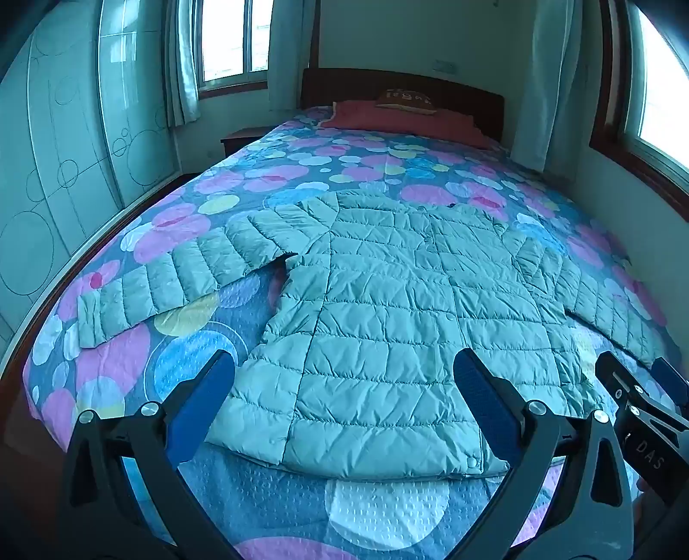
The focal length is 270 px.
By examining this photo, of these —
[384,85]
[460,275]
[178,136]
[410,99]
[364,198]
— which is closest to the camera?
[460,275]

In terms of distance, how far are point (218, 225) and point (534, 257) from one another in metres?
0.62

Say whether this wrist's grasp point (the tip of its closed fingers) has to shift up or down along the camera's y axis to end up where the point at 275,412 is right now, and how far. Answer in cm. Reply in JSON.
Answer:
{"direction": "down", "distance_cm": 8.5}

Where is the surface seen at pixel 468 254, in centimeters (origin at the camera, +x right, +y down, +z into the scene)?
(21.8, -4.3, 43.2)

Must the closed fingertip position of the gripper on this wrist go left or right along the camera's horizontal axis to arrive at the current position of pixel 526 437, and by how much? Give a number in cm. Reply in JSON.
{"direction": "right", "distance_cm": 5.1}

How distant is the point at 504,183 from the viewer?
2.551ft

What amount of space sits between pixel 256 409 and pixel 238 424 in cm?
2.3

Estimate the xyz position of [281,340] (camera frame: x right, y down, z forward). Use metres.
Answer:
(-0.068, 0.067, 0.275)

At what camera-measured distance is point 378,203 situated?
51.3 centimetres

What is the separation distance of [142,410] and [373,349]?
0.785 feet

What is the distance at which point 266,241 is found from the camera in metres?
0.39

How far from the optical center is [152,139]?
1595mm

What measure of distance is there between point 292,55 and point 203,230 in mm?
1598

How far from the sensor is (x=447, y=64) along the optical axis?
130.9 centimetres

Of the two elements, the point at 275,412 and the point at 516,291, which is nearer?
the point at 275,412

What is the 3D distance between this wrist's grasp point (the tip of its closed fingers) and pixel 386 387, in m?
0.14

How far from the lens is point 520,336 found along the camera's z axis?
0.29 m

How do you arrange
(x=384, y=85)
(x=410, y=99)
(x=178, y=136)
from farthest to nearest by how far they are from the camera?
(x=178, y=136) → (x=384, y=85) → (x=410, y=99)

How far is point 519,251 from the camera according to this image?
0.44 m

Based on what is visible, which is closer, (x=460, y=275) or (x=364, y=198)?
(x=460, y=275)

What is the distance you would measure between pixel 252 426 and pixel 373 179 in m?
0.66

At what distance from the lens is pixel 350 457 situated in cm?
17.6

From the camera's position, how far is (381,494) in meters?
0.16

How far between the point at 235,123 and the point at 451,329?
225.5 centimetres

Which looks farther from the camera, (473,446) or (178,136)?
(178,136)

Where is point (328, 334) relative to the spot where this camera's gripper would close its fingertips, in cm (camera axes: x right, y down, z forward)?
(-1.8, 2.7, 15.8)

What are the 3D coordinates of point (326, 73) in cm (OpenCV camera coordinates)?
(-13.0, -143.5, 145.0)
